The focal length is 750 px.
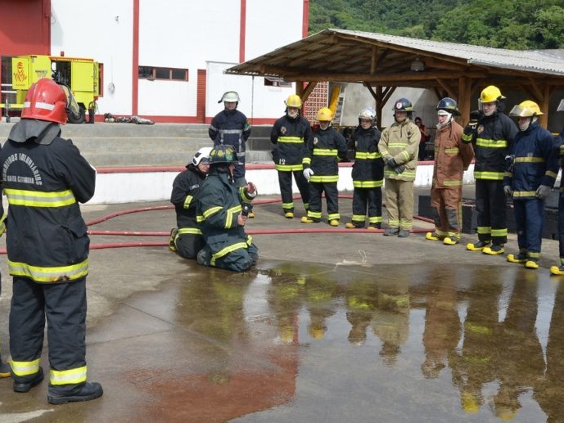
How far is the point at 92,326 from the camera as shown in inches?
230

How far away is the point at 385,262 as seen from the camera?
28.9 feet

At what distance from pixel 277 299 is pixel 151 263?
203 cm

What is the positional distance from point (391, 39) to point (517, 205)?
11224mm

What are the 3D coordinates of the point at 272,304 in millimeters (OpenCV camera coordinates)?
(-81, 832, 6661)

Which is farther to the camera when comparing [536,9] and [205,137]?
[536,9]

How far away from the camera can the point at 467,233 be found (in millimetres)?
11259

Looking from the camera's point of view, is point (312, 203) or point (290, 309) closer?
point (290, 309)

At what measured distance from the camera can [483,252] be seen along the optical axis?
31.4 feet

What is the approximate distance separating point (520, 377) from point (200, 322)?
8.04 ft

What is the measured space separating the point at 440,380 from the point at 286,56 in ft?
54.8

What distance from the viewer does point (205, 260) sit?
8.15m

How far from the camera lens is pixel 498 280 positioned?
26.3 ft

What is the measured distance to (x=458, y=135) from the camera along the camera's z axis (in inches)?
390

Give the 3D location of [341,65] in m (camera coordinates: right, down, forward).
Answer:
(1.76, -4.34, 22.27)

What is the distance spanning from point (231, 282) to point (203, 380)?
2.76 meters

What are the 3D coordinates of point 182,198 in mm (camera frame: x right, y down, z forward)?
(-1100, -146, 8236)

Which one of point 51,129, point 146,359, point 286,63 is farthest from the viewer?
point 286,63

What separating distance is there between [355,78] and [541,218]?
43.2 ft

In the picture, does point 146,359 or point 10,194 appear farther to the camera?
point 146,359

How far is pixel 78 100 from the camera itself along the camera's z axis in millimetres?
21204

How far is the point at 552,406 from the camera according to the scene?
454 centimetres

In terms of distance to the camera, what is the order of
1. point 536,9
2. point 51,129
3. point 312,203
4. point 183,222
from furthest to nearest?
point 536,9, point 312,203, point 183,222, point 51,129
